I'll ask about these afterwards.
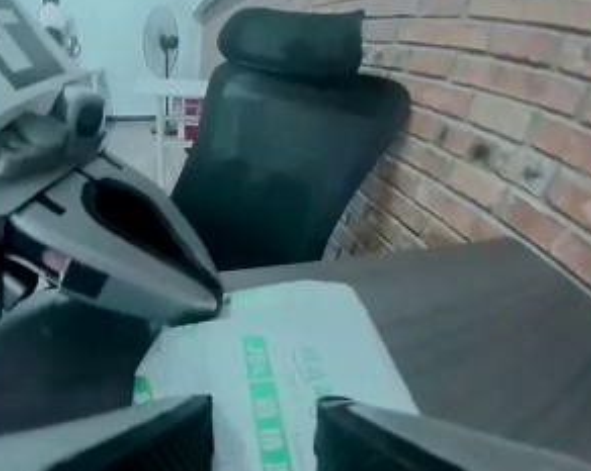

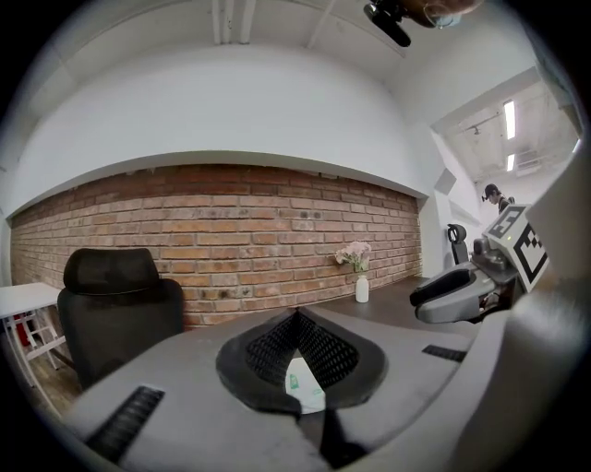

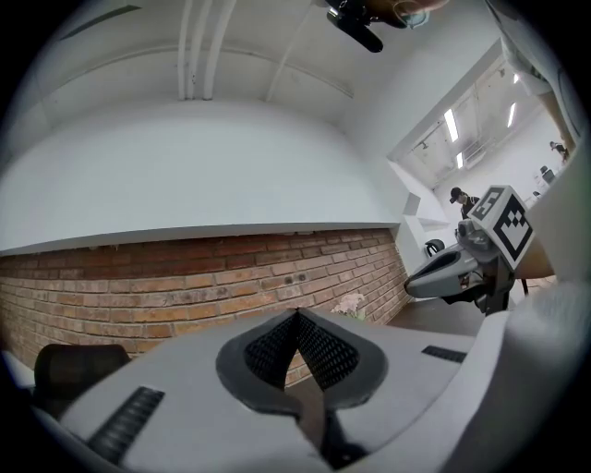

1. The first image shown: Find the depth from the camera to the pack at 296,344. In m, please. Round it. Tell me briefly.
I'd estimate 0.14m.
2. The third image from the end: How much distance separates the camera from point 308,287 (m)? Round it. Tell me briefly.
Point 308,287 sits about 0.18m away.
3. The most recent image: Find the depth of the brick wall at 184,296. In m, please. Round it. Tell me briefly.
The brick wall at 184,296 sits about 0.43m away.
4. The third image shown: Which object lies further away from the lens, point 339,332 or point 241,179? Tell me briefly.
Point 241,179, I'd say.
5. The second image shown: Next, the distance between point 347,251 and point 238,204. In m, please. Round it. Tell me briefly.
approx 0.56m
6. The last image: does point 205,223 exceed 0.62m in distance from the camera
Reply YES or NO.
NO
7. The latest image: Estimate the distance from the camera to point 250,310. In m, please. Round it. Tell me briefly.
Roughly 0.51m.
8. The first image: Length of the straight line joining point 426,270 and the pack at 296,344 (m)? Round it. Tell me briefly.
0.20m or so.
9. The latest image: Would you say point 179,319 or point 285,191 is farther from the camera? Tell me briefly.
It's point 285,191.
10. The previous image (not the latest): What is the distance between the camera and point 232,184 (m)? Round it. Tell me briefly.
Its depth is about 0.60m.
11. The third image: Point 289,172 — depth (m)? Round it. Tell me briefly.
Maybe 0.77m.
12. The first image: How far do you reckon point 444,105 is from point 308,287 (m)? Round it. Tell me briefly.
roughly 0.51m
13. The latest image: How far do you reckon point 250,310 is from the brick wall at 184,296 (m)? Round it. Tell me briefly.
That's roughly 0.26m.
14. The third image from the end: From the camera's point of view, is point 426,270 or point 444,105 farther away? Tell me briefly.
Point 444,105 is further away.
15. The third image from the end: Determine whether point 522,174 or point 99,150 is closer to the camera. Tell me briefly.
The closer one is point 99,150.
